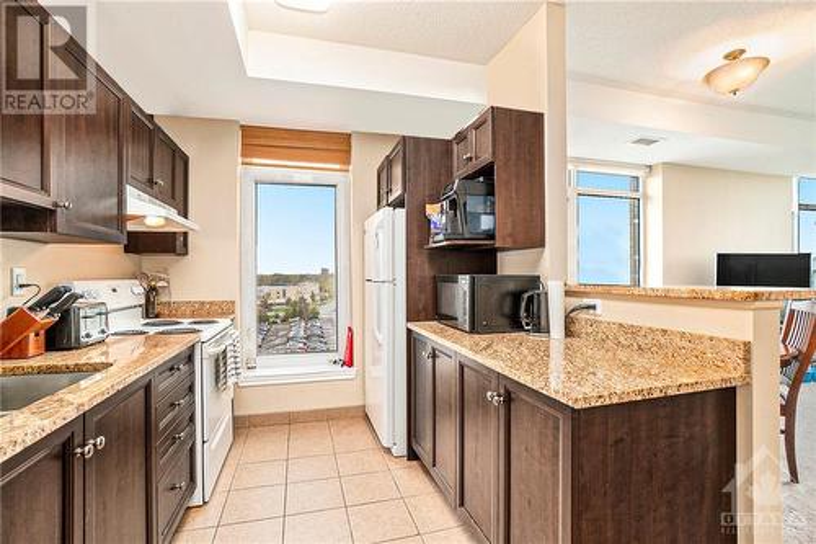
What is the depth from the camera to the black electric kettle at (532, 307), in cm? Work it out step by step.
Opposite edges: (540, 281), (541, 333)
Real size parallel to the image plane ≈ 29.0 cm
Size in the image = √((541 - 540)² + (333 - 281)²) = 52 px
Focal length ≈ 390 px
Distance = focal length · real size / size in the image = 390 · 29.0 / 52 = 217.5 cm
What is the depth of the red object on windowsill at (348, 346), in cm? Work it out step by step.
Opposite edges: (348, 326), (348, 368)
Real size parallel to the image plane ≈ 38.2 cm
Size in the image = 368 - 326 = 42 px
Distance = focal length · real size / size in the image = 390 · 38.2 / 42 = 354.7 cm
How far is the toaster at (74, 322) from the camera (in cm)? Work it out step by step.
Opposite edges: (47, 330), (109, 330)
Real size parallel to the image plane ≈ 26.7 cm
Size in the image = 109 - 47 = 62 px
Distance = focal length · real size / size in the image = 390 · 26.7 / 62 = 168.0 cm
